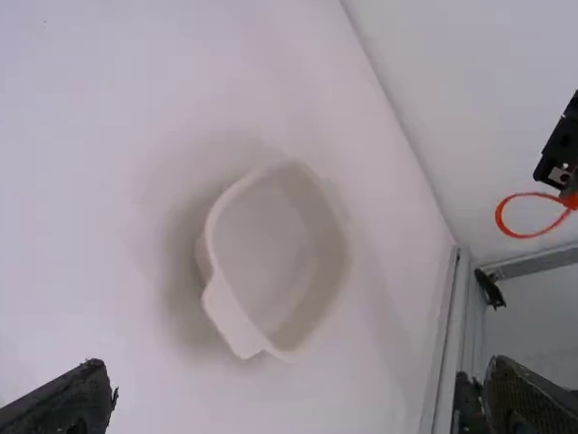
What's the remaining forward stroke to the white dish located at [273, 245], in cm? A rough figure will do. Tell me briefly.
27 centimeters more.
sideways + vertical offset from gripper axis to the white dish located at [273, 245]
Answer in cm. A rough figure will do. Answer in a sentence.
The gripper should go 2 centimeters to the left and 10 centimeters down.
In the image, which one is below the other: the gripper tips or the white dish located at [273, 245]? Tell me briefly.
The gripper tips appear below the white dish located at [273, 245] in the image.
